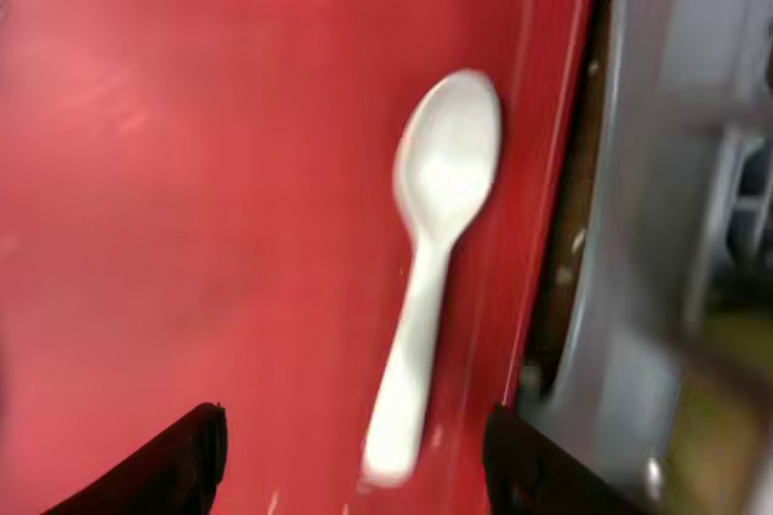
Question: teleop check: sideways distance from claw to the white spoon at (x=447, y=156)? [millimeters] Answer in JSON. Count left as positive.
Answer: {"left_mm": -32}

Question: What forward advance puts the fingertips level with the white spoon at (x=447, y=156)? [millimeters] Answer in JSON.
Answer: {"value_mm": 86}

